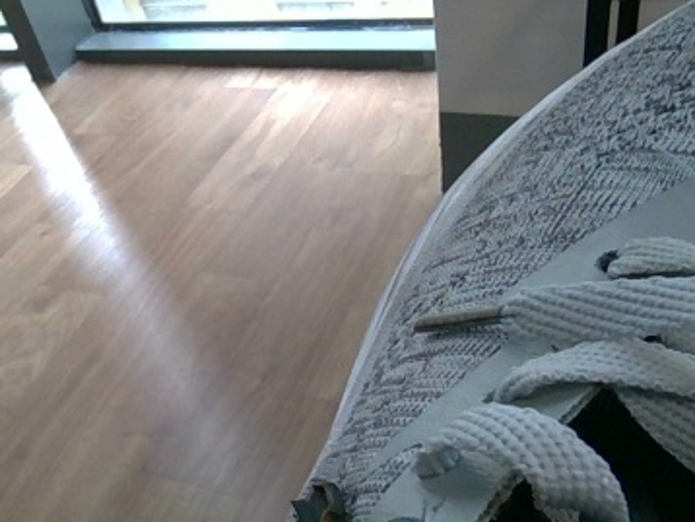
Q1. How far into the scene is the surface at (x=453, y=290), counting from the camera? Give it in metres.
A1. 0.116 m

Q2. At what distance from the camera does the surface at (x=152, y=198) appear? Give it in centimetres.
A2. 122.6 cm

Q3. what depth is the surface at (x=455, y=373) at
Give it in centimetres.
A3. 9.9 cm

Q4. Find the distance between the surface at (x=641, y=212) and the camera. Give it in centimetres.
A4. 11.9 cm

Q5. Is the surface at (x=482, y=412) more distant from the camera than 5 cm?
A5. yes

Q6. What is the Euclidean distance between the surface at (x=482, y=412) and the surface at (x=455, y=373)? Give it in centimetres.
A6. 1.8 cm

